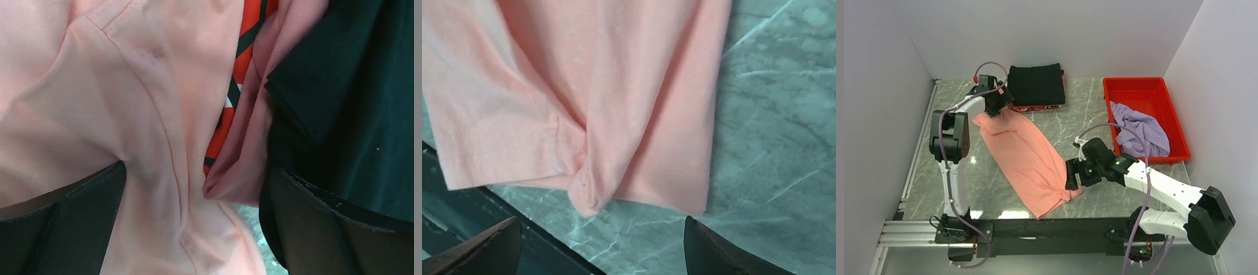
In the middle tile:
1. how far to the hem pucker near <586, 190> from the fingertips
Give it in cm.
5.7 cm
